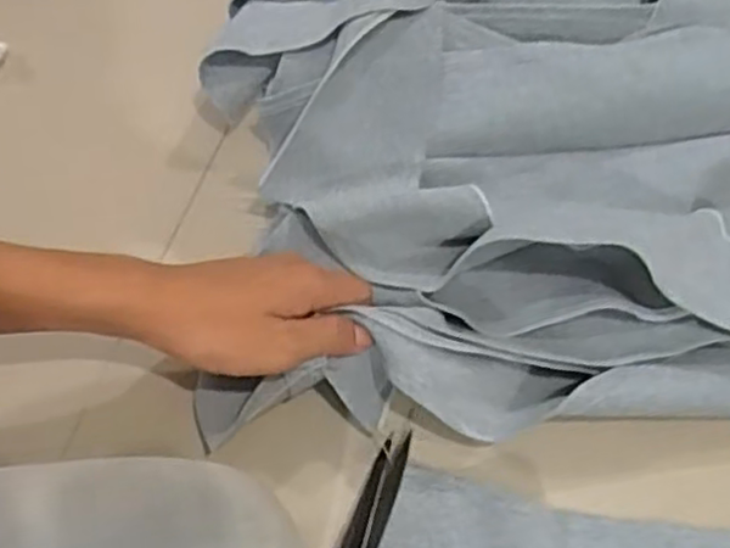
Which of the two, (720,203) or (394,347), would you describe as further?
(720,203)

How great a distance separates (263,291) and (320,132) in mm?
129

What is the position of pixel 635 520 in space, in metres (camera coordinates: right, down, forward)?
(0.154, 0.142, 0.492)

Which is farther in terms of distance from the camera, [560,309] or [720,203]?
[720,203]

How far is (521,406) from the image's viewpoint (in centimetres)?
49.9

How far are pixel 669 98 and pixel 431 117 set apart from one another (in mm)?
154

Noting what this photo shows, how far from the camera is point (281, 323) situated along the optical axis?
42.2 cm

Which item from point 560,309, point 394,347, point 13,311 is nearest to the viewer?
point 13,311

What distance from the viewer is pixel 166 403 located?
49.6 cm

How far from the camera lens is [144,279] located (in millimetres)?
410

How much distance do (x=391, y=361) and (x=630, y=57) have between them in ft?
0.89

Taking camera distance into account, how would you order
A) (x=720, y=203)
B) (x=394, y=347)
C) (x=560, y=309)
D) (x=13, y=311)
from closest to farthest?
(x=13, y=311)
(x=394, y=347)
(x=560, y=309)
(x=720, y=203)

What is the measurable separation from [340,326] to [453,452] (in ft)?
0.37

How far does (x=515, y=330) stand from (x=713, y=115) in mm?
200

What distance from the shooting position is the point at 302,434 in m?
0.49

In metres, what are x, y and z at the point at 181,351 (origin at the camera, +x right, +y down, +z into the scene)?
(-0.092, 0.039, 0.407)

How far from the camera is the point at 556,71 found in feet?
1.81

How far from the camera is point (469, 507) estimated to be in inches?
18.81

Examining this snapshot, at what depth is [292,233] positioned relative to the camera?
504mm

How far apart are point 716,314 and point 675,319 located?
0.071 ft

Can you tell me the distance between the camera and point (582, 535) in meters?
0.48

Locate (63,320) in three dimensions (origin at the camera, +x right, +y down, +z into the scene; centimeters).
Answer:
(-14.9, 2.3, 39.8)

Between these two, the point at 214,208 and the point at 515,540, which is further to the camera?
the point at 214,208
